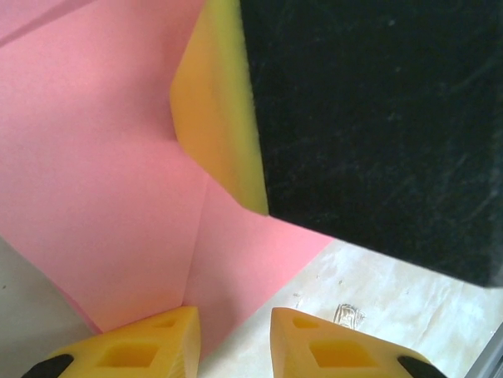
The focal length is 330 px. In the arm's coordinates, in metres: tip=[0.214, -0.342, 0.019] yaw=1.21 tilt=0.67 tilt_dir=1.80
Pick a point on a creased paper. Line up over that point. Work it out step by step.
Creased paper: at (96, 166)
Spot straight below the gripper: (221, 313)
Gap right in the picture ≈ -0.035 m
Gap up in the picture ≈ 0.045 m
Picture right, in the arm's axes = (cos(yaw), sin(yaw)) = (cos(1.21), sin(1.21)) = (0.353, 0.936)
Picture up, in the arm's axes = (-sin(yaw), cos(yaw)) = (-0.936, 0.353)
Move = gap right · picture right + gap up · picture up = -0.035 · (0.353, 0.936) + 0.045 · (-0.936, 0.353) = (-0.054, -0.017) m
Target = tip + move = (0.214, -0.342) + (-0.054, -0.017) = (0.160, -0.359) m
Length of the move = √((-0.054)² + (-0.017)²) = 0.057 m
Already lined up (within 0.02 m)? 0.057 ≥ 0.02, so no
